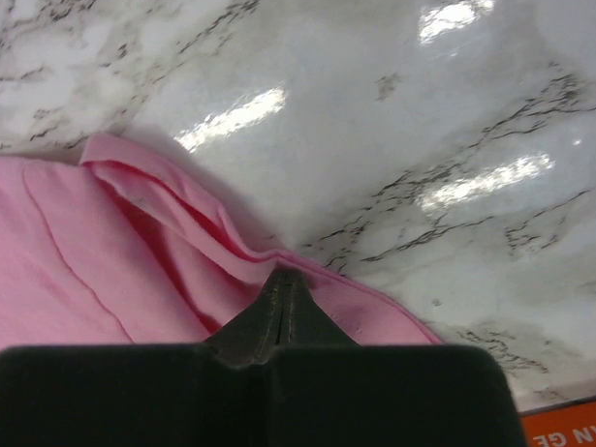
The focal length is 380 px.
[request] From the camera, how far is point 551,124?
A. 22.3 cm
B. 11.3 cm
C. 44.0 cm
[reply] B. 11.3 cm
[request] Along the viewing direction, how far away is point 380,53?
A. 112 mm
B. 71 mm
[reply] A. 112 mm
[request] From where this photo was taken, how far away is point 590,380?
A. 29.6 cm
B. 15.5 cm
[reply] B. 15.5 cm
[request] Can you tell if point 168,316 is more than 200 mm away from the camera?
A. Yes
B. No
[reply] B. No
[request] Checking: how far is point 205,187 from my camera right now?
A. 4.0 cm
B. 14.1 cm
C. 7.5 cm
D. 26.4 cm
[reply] B. 14.1 cm
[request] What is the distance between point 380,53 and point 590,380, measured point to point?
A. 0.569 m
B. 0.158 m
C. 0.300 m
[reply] B. 0.158 m
